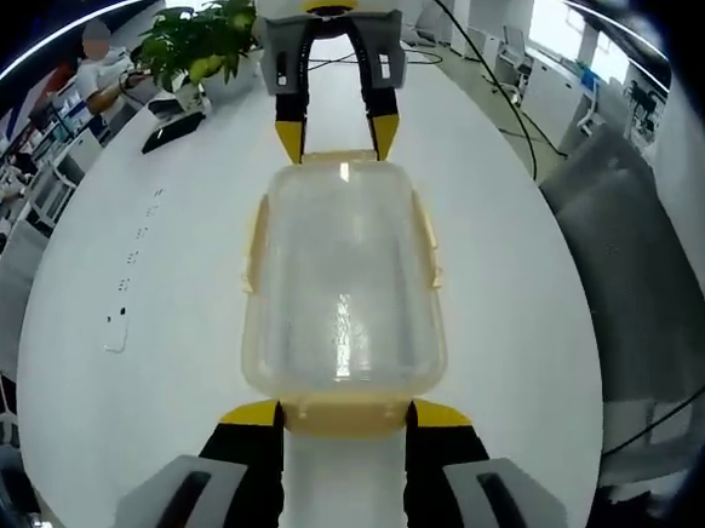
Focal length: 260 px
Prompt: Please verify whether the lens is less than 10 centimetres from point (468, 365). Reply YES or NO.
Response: NO

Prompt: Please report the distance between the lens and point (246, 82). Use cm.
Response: 47

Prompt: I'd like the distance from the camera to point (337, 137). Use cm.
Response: 35

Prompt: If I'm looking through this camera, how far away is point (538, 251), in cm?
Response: 25

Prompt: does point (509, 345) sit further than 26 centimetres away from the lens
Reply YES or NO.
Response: NO

